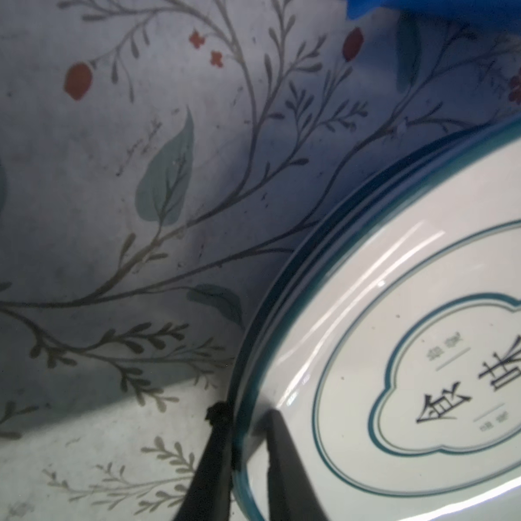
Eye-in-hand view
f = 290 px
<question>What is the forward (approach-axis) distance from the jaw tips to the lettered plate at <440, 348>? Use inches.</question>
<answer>1.0 in</answer>
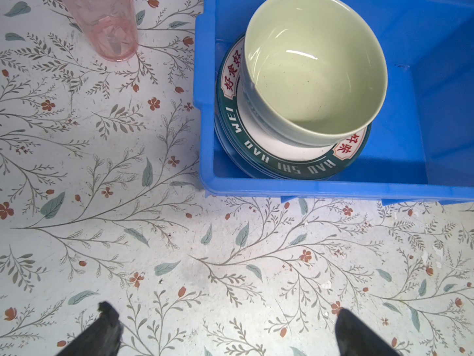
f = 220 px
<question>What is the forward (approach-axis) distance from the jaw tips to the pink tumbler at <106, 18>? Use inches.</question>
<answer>9.0 in</answer>
